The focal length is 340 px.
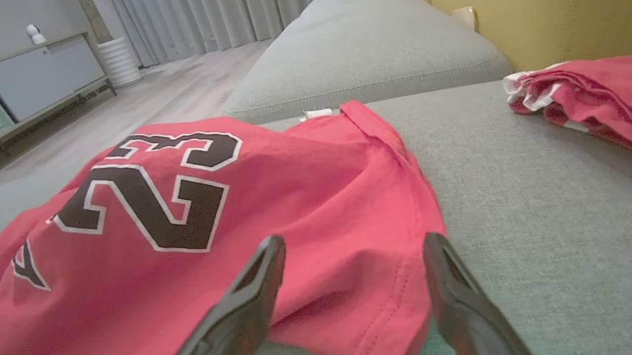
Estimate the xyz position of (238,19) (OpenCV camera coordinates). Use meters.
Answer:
(-0.748, -1.539, 3.620)

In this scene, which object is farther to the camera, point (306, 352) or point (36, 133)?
point (36, 133)

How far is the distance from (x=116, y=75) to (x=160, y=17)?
3.011 ft

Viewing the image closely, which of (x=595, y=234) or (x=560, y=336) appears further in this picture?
(x=595, y=234)

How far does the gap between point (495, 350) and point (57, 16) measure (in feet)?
12.609

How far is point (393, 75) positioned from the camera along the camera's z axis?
23.71 inches

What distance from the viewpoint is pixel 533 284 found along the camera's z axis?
5.67 inches

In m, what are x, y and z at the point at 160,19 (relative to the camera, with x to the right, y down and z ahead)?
(-1.533, -1.557, 3.728)

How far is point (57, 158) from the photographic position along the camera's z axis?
6.255ft

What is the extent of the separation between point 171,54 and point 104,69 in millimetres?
1092

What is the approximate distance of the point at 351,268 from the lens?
14.7cm

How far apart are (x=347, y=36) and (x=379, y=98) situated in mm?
277

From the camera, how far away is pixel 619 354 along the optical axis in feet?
0.361

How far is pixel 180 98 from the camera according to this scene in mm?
2352

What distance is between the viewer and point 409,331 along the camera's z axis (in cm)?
12.3

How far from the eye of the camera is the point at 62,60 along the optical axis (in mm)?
2531

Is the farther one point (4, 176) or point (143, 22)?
point (143, 22)

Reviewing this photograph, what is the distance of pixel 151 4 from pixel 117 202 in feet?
13.597

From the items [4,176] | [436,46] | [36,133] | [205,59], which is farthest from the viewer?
[205,59]

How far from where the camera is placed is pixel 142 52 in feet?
12.828

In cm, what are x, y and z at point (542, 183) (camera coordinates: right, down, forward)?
(14.0, 0.3, 20.0)

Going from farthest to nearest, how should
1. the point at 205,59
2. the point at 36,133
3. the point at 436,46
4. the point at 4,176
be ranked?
1. the point at 205,59
2. the point at 36,133
3. the point at 4,176
4. the point at 436,46

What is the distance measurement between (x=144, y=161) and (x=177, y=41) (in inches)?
160.46
